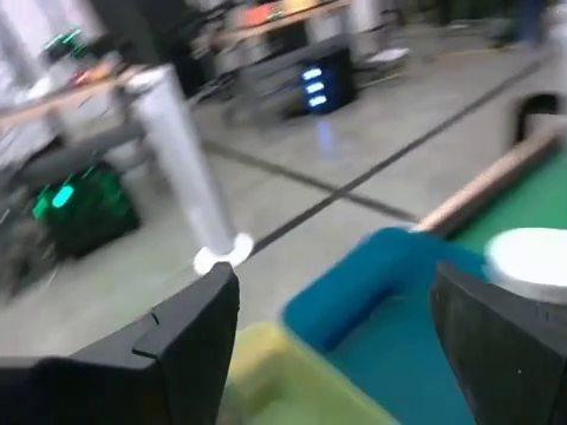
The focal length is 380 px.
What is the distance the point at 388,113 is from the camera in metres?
3.050

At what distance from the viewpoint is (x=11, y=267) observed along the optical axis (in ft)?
7.989

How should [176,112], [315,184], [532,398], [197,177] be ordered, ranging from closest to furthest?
[532,398]
[176,112]
[197,177]
[315,184]

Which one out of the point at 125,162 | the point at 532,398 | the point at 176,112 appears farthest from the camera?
the point at 125,162

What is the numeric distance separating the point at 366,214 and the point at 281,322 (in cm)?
174.4

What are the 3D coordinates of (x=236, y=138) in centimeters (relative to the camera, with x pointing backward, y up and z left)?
(-340.4, 65.1, 41.0)

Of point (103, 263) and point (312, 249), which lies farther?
point (103, 263)

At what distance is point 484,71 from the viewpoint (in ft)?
11.091

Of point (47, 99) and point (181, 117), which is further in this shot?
point (47, 99)

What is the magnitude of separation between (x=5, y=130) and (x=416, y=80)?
324.2cm

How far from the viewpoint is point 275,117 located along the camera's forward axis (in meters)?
3.590

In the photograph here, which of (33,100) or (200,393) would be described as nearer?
(200,393)

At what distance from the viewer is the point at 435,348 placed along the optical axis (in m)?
0.274

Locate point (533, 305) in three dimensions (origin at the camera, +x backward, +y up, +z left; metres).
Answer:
(-0.074, -0.019, -0.050)

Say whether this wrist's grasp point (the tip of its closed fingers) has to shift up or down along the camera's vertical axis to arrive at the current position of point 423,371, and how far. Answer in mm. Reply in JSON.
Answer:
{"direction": "down", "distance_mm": 91}

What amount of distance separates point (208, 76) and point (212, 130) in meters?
0.526

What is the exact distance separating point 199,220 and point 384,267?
5.055 ft

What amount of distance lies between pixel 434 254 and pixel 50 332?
2029 millimetres

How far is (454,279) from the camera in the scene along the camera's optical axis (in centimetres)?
9.0

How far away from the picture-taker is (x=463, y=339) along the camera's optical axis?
0.085 metres

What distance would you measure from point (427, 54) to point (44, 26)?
369.2cm

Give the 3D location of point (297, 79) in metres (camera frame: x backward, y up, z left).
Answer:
(-3.425, 1.188, -0.123)

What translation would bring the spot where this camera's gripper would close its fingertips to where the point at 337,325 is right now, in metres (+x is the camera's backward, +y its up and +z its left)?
(-0.182, -0.066, -0.027)

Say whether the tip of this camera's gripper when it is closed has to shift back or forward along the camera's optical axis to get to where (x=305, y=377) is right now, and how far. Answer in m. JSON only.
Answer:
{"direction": "forward", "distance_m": 0.115}

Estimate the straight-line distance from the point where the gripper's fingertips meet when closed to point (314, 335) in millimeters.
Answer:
183

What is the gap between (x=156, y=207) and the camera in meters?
2.667

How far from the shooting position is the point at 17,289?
2.221m
